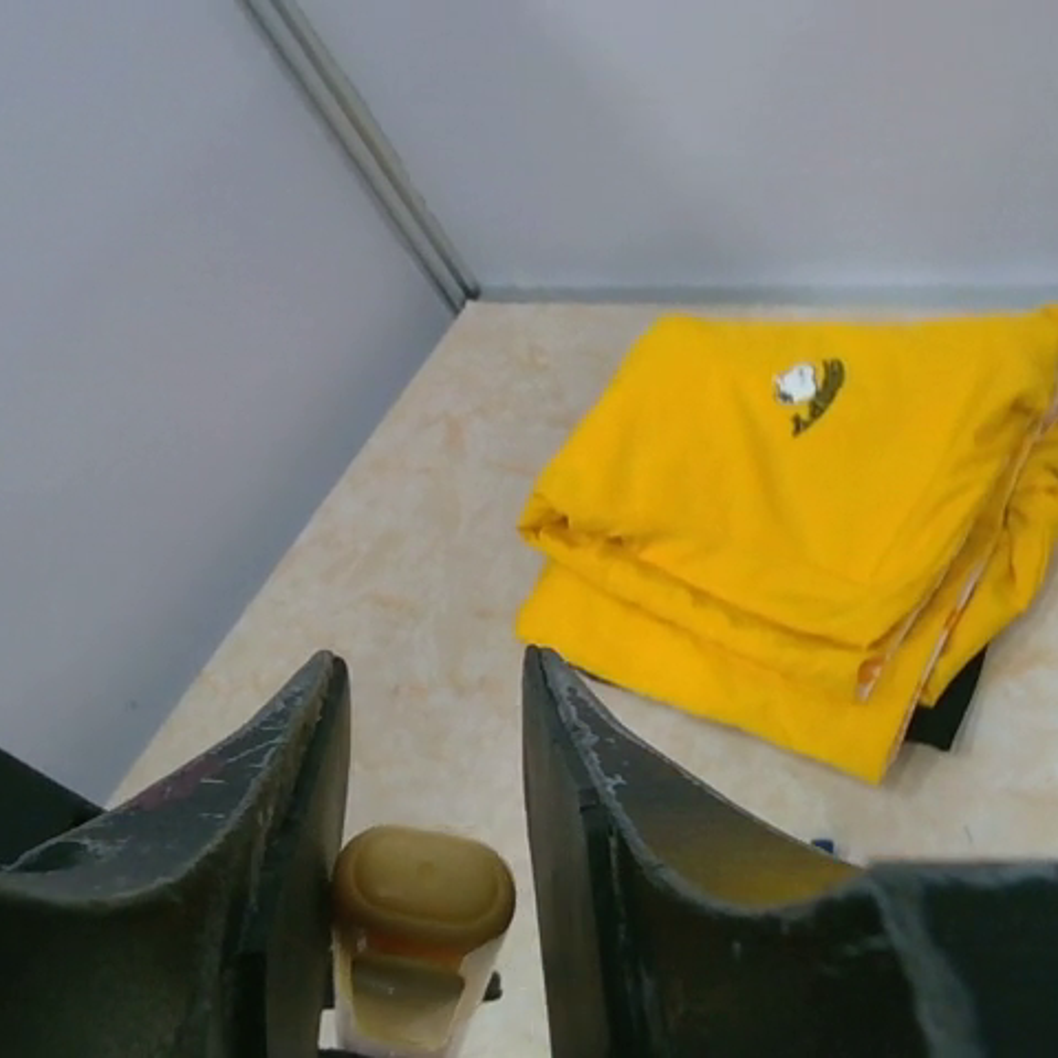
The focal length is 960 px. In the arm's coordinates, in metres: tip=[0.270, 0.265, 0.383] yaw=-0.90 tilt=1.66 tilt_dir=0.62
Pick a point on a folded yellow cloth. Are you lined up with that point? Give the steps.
Folded yellow cloth: pixel (829, 508)
Where the gripper would land if lowered vertically: below the picture
Gap right in the picture ≈ 0.071 m
Gap up in the picture ≈ 0.300 m
Picture right, in the arm's axes = (cos(yaw), sin(yaw)) = (cos(-0.90), sin(-0.90)) = (0.622, -0.783)
Picture up, in the arm's axes = (-sin(yaw), cos(yaw)) = (0.783, 0.622)
Move = gap right · picture right + gap up · picture up = 0.071 · (0.622, -0.783) + 0.300 · (0.783, 0.622) = (0.279, 0.131) m
Goal = tip + move = (0.270, 0.265) + (0.279, 0.131) = (0.549, 0.396) m
Length of the move = √(0.279² + 0.131²) = 0.308 m
Lined up (within 0.02 m)? 0.308 ≥ 0.02, so no
